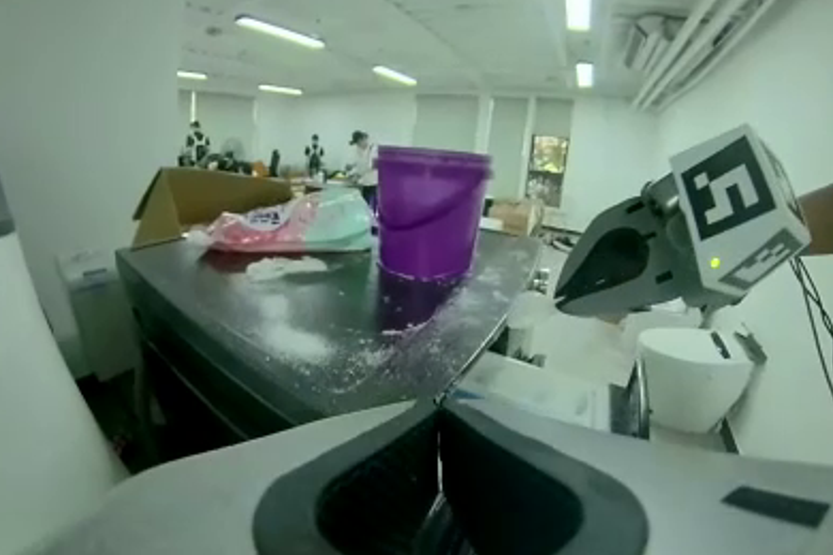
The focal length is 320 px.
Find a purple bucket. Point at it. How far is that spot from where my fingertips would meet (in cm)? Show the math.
Where the fingertips would meet: pixel (449, 388), depth ≈ 11.0 cm
Purple bucket: pixel (428, 191), depth ≈ 37.8 cm
Ahead = object depth - fingertip depth = 37.8 - 11.0 = 26.8 cm
Right of the fingertips ≈ -0.7 cm
Down from the fingertips ≈ -11.1 cm
Distance = √(ahead² + right² + down²) = √(26.8² + (-0.7)² + (-11.1)²) = 29.0 cm
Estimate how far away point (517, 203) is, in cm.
503.5
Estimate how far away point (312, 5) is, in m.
2.98
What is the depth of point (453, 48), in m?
4.27
